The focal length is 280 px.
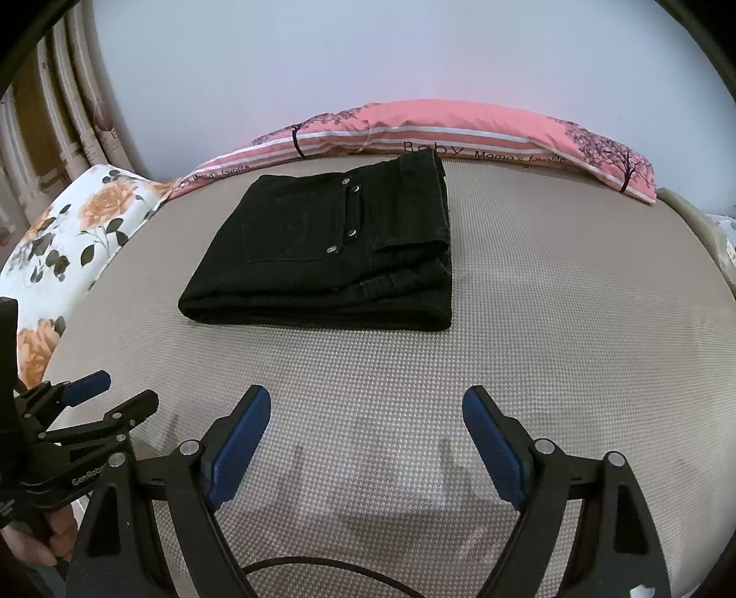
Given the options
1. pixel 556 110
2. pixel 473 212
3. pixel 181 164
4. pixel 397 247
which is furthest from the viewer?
pixel 181 164

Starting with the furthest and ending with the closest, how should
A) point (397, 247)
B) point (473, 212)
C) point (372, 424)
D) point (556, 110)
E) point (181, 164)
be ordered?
point (181, 164)
point (556, 110)
point (473, 212)
point (397, 247)
point (372, 424)

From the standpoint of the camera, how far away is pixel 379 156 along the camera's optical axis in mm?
420

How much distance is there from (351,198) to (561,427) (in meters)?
0.273

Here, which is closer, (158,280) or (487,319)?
(487,319)

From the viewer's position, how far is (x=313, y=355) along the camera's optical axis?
0.698ft

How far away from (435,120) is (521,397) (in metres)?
0.386

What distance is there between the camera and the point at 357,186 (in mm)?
274

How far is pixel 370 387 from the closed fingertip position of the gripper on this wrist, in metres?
0.063

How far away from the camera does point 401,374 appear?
0.631 ft

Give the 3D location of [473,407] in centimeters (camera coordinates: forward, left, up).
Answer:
(9.5, -3.9, -3.5)

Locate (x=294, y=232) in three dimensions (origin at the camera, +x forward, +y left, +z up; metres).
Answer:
(0.273, 0.073, 0.081)

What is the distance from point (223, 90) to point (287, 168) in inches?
16.04

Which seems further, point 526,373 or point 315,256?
point 315,256

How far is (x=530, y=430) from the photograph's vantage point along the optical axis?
0.490 feet

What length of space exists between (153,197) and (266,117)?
34.6 centimetres

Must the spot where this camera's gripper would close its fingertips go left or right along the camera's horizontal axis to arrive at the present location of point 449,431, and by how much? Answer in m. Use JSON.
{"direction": "right", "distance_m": 0.051}

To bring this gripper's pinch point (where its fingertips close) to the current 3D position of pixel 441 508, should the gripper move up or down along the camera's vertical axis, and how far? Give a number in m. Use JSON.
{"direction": "down", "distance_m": 0.077}

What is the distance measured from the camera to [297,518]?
139 mm

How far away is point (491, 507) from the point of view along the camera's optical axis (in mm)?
126

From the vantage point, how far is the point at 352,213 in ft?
0.858

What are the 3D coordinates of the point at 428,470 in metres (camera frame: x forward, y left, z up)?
(0.149, -0.037, -0.095)

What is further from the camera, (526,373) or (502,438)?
(526,373)

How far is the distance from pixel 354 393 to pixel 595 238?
1.040 ft

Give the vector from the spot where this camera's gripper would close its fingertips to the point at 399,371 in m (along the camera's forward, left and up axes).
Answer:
(0.065, -0.022, -0.005)

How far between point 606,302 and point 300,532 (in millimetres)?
305

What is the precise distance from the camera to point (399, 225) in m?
0.222
